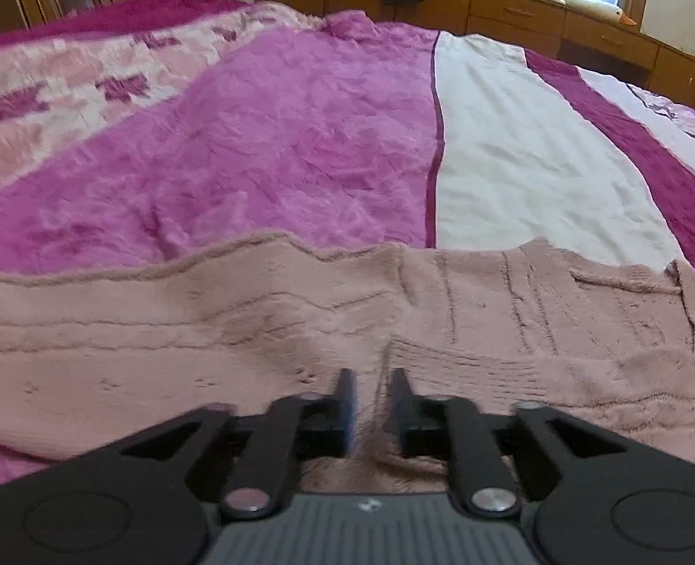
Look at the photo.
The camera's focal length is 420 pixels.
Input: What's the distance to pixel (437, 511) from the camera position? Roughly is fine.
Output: Maybe 6 centimetres.
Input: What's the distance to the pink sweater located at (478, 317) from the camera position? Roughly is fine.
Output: Maybe 25 centimetres.
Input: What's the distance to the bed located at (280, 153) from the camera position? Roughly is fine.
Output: Maybe 37 centimetres.
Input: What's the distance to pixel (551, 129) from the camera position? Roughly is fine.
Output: Maybe 55 centimetres.
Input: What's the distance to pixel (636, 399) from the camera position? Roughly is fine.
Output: Maybe 19 centimetres.
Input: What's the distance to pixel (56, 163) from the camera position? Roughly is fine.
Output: Maybe 35 centimetres.
